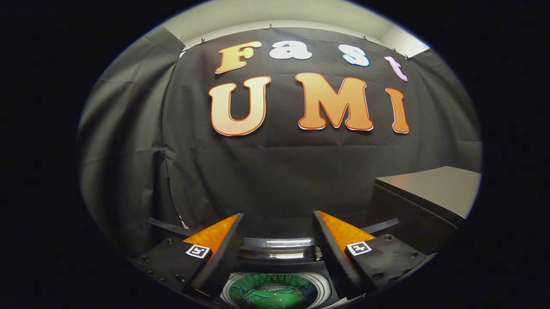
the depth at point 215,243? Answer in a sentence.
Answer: The estimated depth of point 215,243 from the camera is 7.7 centimetres.
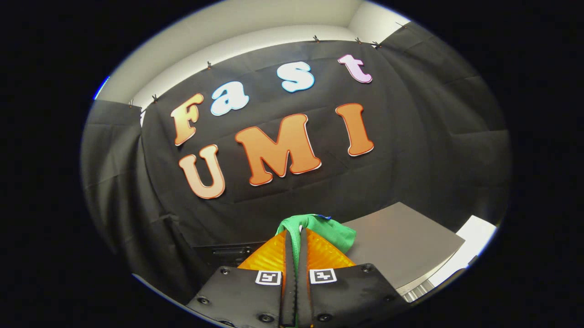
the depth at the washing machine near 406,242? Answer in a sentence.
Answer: The estimated depth of the washing machine near 406,242 from the camera is 21.3 centimetres.
